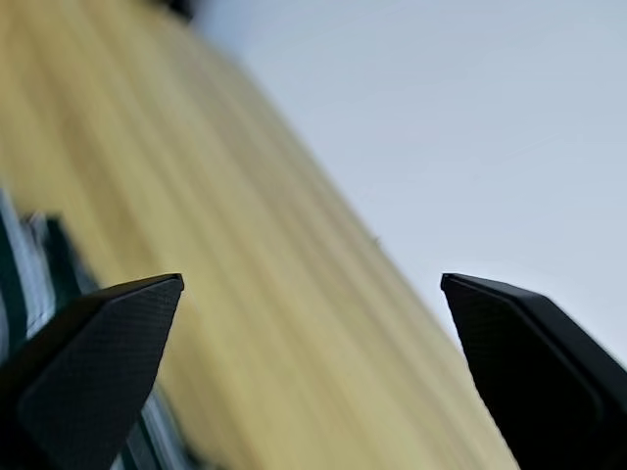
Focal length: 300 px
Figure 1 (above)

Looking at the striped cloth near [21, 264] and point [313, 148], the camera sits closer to the striped cloth near [21, 264].
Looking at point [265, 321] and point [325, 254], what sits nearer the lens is point [265, 321].
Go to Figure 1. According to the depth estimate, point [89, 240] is 22cm from the camera.
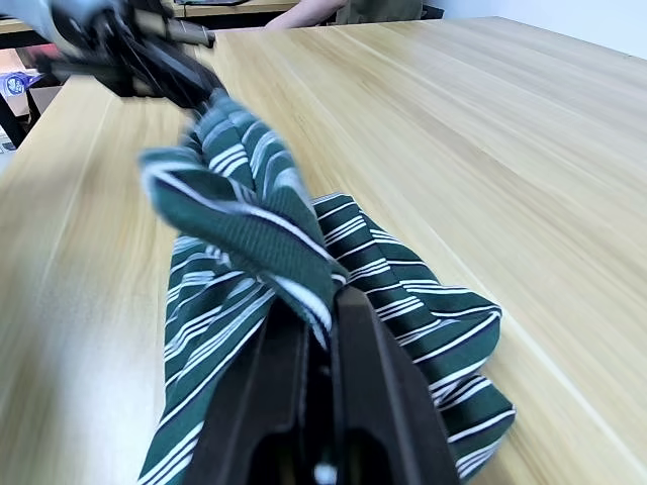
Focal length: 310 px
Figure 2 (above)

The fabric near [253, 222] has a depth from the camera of 8cm.
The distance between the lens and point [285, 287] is 7cm.
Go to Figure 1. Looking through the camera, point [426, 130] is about 57cm away.
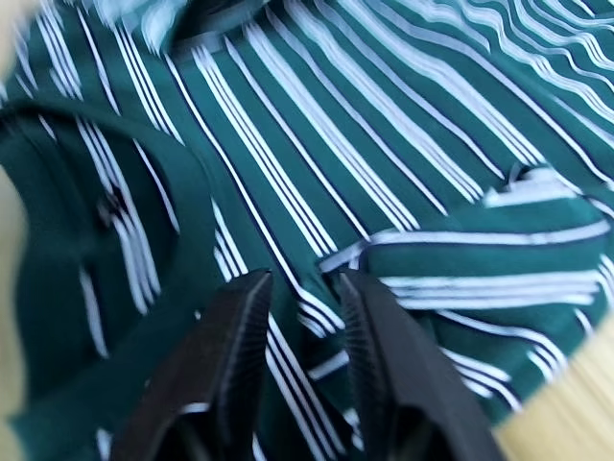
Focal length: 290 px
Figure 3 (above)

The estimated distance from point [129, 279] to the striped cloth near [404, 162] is 15cm.
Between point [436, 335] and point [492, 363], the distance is 2cm.
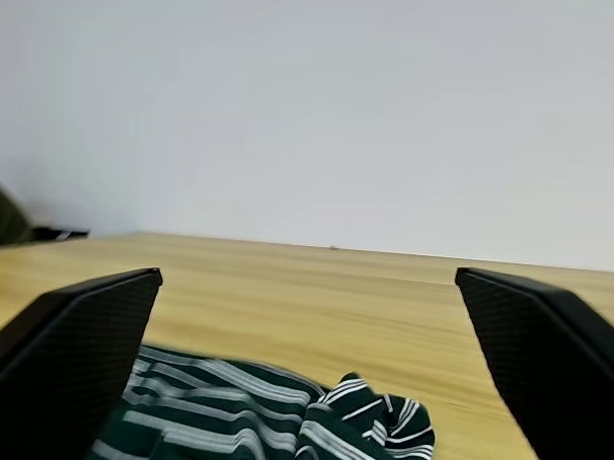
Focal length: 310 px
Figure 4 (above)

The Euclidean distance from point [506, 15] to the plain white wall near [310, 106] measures 41cm.
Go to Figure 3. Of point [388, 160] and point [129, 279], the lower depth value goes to point [129, 279].
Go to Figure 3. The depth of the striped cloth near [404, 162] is 15cm.
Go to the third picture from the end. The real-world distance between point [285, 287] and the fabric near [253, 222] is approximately 2cm.
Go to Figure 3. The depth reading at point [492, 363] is 11cm.
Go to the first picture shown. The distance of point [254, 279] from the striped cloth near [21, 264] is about 18cm.
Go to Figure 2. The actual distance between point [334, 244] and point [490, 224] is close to 15cm.
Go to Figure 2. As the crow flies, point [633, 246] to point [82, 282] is 43cm.
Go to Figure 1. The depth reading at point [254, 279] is 32cm.
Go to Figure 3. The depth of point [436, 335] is 12cm.
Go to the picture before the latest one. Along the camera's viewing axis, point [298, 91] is 18cm out.
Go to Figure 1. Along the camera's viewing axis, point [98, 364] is 6cm out.
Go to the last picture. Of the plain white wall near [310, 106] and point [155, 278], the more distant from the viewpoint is the plain white wall near [310, 106].
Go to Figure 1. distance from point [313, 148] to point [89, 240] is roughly 57cm
